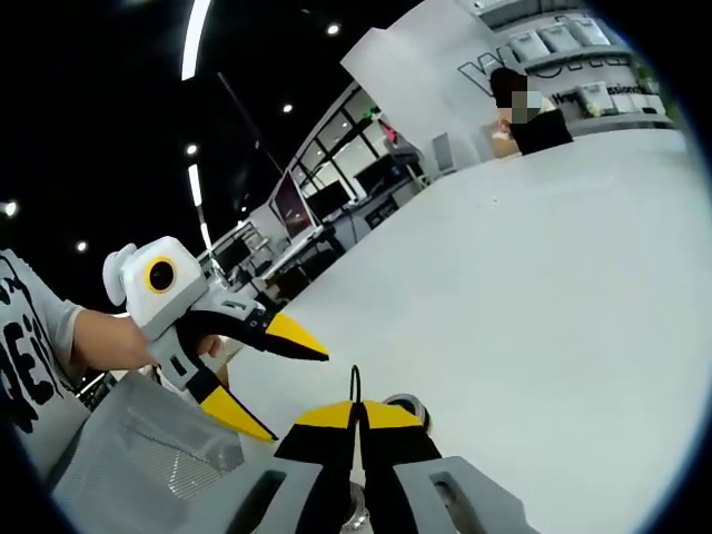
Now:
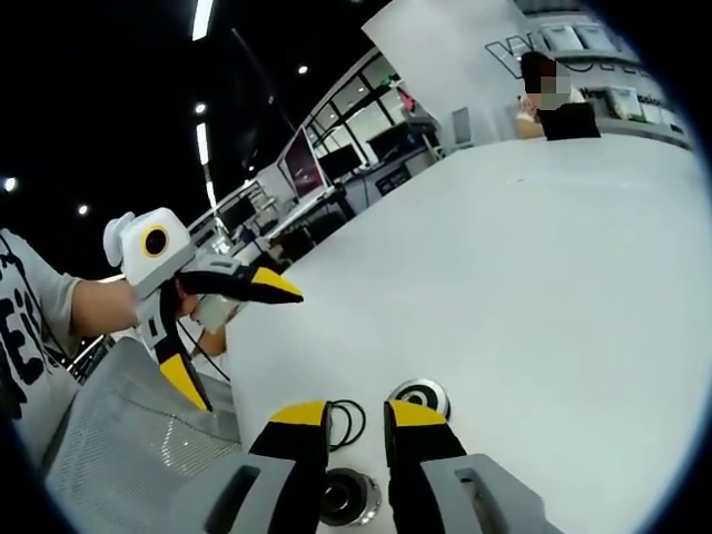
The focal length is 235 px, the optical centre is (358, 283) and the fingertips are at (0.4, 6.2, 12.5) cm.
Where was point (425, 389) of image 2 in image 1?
[405, 403]
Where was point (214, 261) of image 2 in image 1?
[226, 301]
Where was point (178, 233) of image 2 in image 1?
[187, 264]
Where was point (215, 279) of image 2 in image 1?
[227, 323]
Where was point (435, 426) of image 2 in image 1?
[409, 428]
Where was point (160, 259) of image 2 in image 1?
[169, 295]
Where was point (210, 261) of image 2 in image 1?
[223, 300]
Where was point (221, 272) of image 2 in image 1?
[233, 315]
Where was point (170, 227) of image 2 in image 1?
[177, 258]
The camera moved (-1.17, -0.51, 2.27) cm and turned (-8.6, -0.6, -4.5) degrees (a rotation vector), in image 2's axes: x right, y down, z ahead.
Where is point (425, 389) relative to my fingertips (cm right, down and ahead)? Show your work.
Same point in image 1: (405, 403)
Lens distortion: too large to triangulate
Depth ≈ 13.5 cm
Right of the camera ≈ 4.3 cm
Down from the camera ≈ 6.8 cm
From the fingertips = (right, down, depth) − fingertips = (4.3, 6.8, 13.5) − (0.4, 6.2, 12.5) = (3.9, 0.6, 1.0) cm
Would closing now pinch that exact spot? maybe
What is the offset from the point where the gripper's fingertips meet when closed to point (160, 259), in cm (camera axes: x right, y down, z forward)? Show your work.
Same point in image 1: (169, 295)
Lens distortion: too large to triangulate
Depth ≈ 15.8 cm
Right of the camera ≈ -18.1 cm
Down from the camera ≈ -2.2 cm
From the fingertips = (right, down, depth) − fingertips = (-18.1, -2.2, 15.8) − (0.4, 6.2, 12.5) = (-18.5, -8.4, 3.3) cm
Would closing now pinch that exact spot? no
